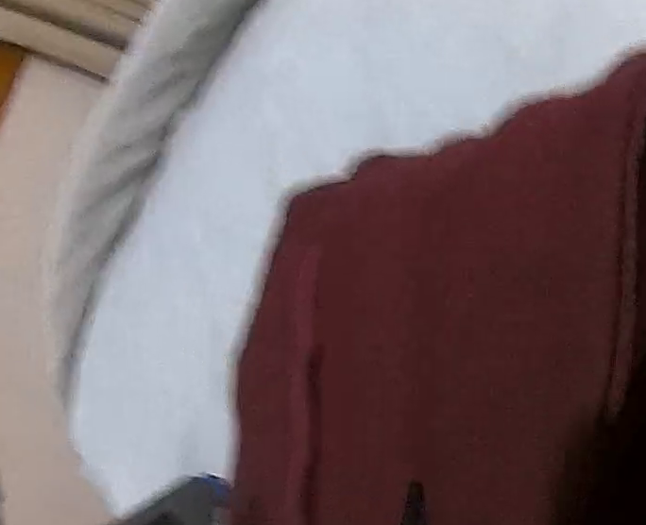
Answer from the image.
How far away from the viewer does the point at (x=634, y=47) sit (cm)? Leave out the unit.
19.5
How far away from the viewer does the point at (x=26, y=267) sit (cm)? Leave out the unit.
127.1
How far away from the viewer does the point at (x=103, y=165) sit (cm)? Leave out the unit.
71.1
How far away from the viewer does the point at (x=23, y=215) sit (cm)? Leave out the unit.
126.4
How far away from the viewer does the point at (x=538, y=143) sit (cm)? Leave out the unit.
13.4
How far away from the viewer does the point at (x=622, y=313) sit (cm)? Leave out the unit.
10.4
